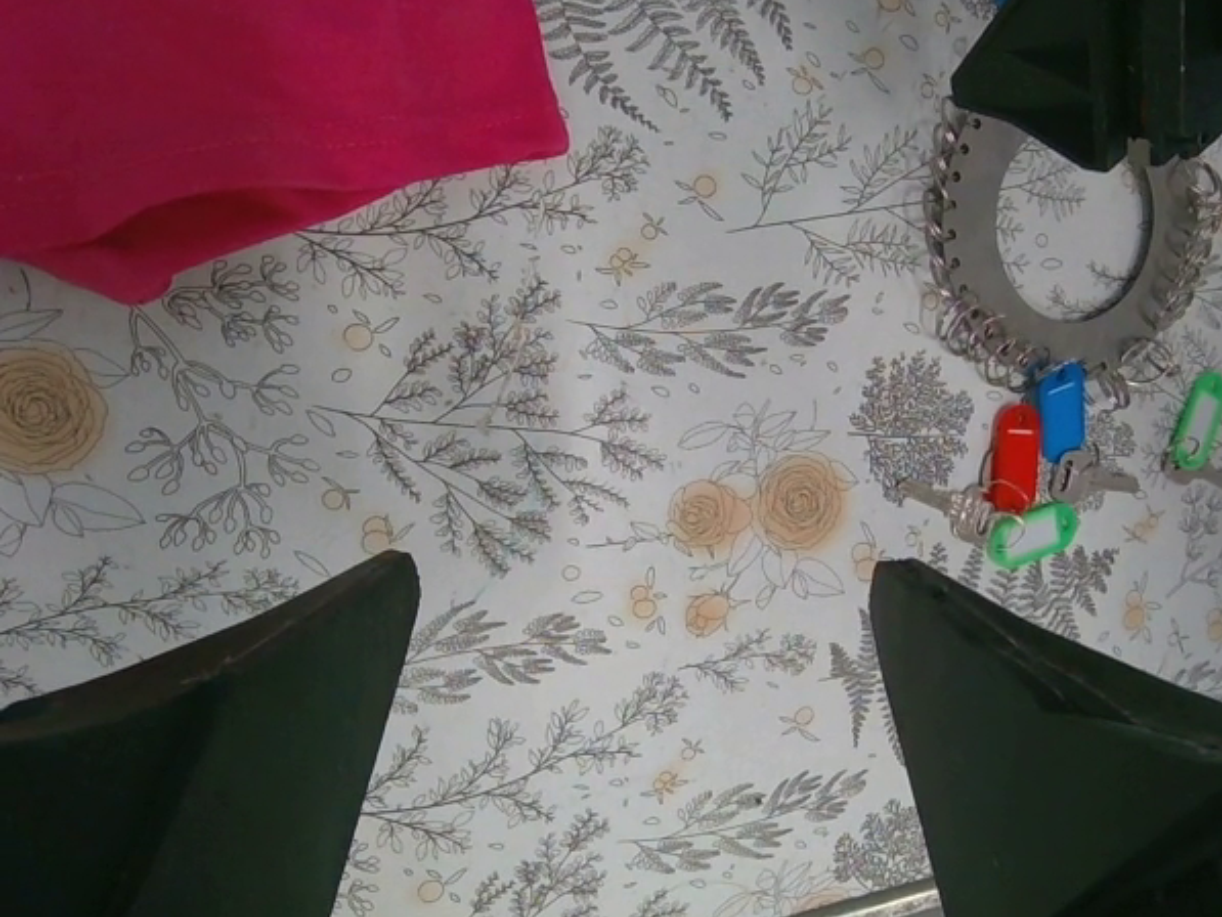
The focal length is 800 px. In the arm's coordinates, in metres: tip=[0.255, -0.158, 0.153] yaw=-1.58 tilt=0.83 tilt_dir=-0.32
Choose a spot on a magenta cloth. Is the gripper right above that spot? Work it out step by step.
Magenta cloth: pixel (197, 115)
Where the gripper would land: (515, 488)
Error right in the picture ≈ -0.091 m
Error up in the picture ≈ 0.108 m
Picture right, in the arm's axes = (cos(yaw), sin(yaw)) = (cos(-1.58), sin(-1.58)) = (-0.009, -1.000)
Picture up, in the arm's axes = (-sin(yaw), cos(yaw)) = (1.000, -0.009)
Move = error right × picture right + error up × picture up = -0.091 × (-0.009, -1.000) + 0.108 × (1.000, -0.009) = (0.109, 0.090) m
Goal = tip + move = (0.255, -0.158) + (0.109, 0.090) = (0.364, -0.068) m
Distance to move = √(0.109² + 0.090²) = 0.141 m
Lined up (within 0.02 m)? 0.141 ≥ 0.02, so no
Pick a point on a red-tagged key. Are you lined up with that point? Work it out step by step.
Red-tagged key: pixel (1016, 453)
Where the gripper would land: (515, 488)
Error right in the picture ≈ 0.215 m
Error up in the picture ≈ 0.010 m
Picture right, in the arm's axes = (cos(yaw), sin(yaw)) = (cos(-1.58), sin(-1.58)) = (-0.009, -1.000)
Picture up, in the arm's axes = (-sin(yaw), cos(yaw)) = (1.000, -0.009)
Move = error right × picture right + error up × picture up = 0.215 × (-0.009, -1.000) + 0.010 × (1.000, -0.009) = (0.008, -0.215) m
Goal = tip + move = (0.255, -0.158) + (0.008, -0.215) = (0.263, -0.373) m
Distance to move = √(0.008² + (-0.215)²) = 0.215 m
Lined up (within 0.02 m)? 0.215 ≥ 0.02, so no
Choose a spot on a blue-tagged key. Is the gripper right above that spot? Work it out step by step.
Blue-tagged key: pixel (1061, 406)
Where the gripper would land: (515, 488)
Error right in the picture ≈ 0.236 m
Error up in the picture ≈ 0.030 m
Picture right, in the arm's axes = (cos(yaw), sin(yaw)) = (cos(-1.58), sin(-1.58)) = (-0.009, -1.000)
Picture up, in the arm's axes = (-sin(yaw), cos(yaw)) = (1.000, -0.009)
Move = error right × picture right + error up × picture up = 0.236 × (-0.009, -1.000) + 0.030 × (1.000, -0.009) = (0.028, -0.236) m
Goal = tip + move = (0.255, -0.158) + (0.028, -0.236) = (0.283, -0.394) m
Distance to move = √(0.028² + (-0.236)²) = 0.238 m
Lined up (within 0.02 m)? 0.238 ≥ 0.02, so no
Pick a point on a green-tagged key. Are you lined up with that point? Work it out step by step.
Green-tagged key: pixel (1026, 539)
Where the gripper would land: (515, 488)
Error right in the picture ≈ 0.226 m
Error up in the picture ≈ -0.029 m
Picture right, in the arm's axes = (cos(yaw), sin(yaw)) = (cos(-1.58), sin(-1.58)) = (-0.009, -1.000)
Picture up, in the arm's axes = (-sin(yaw), cos(yaw)) = (1.000, -0.009)
Move = error right × picture right + error up × picture up = 0.226 × (-0.009, -1.000) + (-0.029) × (1.000, -0.009) = (-0.031, -0.226) m
Goal = tip + move = (0.255, -0.158) + (-0.031, -0.226) = (0.224, -0.384) m
Distance to move = √((-0.031)² + (-0.226)²) = 0.228 m
Lined up (within 0.02 m)? 0.228 ≥ 0.02, so no
